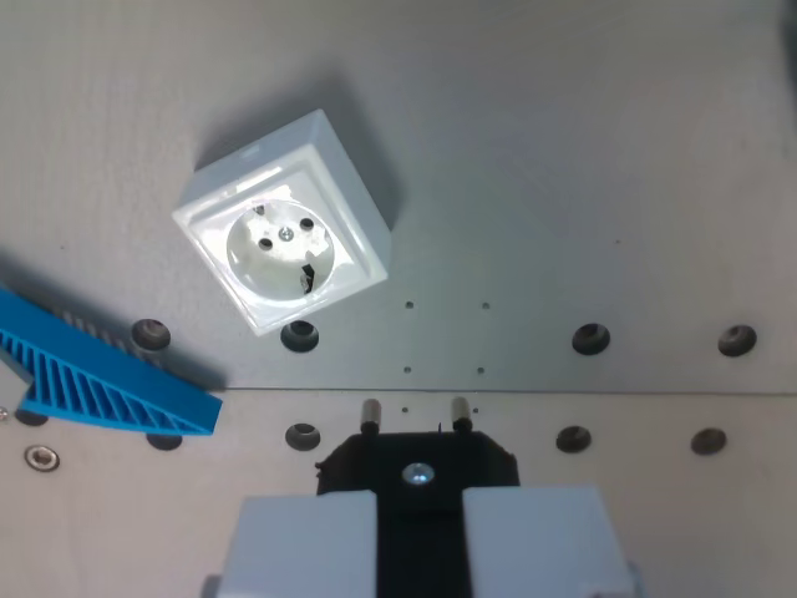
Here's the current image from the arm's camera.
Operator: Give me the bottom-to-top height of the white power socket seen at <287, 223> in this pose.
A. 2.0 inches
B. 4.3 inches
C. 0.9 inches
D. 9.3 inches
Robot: A
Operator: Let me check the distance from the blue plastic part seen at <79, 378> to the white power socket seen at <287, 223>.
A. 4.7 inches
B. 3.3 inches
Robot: A
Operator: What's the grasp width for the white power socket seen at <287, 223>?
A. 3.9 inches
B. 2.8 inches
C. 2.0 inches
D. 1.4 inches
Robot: B
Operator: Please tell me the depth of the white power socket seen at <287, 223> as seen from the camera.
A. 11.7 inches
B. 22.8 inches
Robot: A
